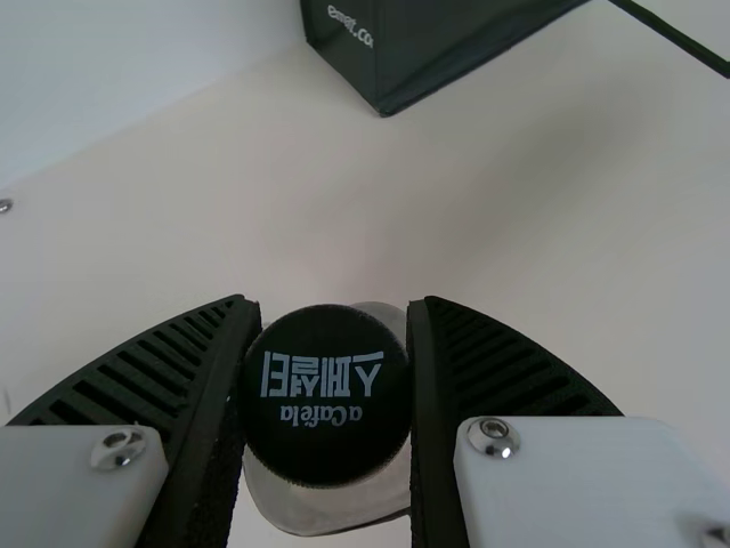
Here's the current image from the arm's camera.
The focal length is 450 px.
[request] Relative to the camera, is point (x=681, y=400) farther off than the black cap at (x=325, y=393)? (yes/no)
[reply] Yes
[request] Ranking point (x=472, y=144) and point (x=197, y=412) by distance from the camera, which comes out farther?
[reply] Point (x=472, y=144)
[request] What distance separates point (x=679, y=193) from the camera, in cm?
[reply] 35 cm
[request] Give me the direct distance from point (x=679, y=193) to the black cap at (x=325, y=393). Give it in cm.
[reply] 38 cm
